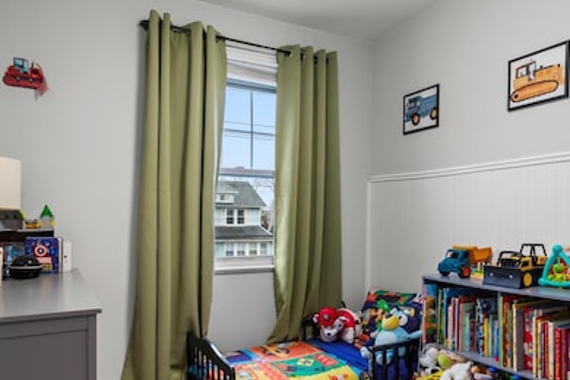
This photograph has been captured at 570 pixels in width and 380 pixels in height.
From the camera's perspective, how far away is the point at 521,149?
2367mm

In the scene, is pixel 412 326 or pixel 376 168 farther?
pixel 376 168

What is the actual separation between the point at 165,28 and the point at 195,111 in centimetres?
51

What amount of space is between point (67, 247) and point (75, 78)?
1001 millimetres

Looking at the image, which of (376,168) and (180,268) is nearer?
(180,268)

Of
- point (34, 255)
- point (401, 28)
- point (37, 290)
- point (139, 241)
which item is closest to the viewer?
point (37, 290)

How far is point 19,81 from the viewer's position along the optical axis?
2493 millimetres

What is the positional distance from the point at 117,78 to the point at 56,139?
0.51 meters

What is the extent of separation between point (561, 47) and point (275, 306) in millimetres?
2300

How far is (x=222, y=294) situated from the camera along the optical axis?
2945 mm

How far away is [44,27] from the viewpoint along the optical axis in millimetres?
2589

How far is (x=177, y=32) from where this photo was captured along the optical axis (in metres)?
2.83

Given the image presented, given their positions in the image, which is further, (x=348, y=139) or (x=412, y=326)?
(x=348, y=139)

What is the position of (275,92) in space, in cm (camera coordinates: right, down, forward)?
(-6, -69, 326)

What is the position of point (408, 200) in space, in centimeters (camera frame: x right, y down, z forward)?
(88, 9, 309)

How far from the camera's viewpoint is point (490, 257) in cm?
241

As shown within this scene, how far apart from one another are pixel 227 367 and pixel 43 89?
183 cm

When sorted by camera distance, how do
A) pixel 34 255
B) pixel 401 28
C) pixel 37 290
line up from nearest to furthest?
pixel 37 290
pixel 34 255
pixel 401 28

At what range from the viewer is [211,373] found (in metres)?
2.30

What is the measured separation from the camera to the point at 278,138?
314 cm

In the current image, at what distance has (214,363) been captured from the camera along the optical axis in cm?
226

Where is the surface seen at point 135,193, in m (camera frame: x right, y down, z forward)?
(-0.92, 0.03, 2.73)

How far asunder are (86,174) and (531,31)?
8.51 ft
